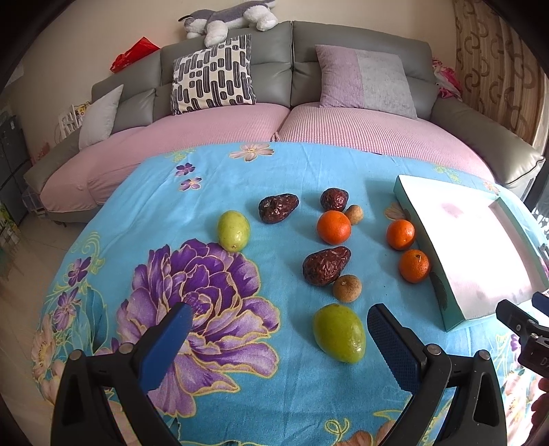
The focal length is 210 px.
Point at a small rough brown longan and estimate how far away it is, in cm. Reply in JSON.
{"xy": [347, 288], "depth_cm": 17.1}
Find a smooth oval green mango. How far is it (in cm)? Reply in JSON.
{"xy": [339, 333], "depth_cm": 13.7}
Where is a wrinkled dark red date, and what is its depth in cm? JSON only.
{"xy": [326, 265], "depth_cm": 18.0}
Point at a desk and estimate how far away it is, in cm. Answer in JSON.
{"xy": [206, 192], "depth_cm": 30.1}
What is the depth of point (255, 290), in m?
0.19
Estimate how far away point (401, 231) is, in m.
0.20
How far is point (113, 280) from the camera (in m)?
0.20
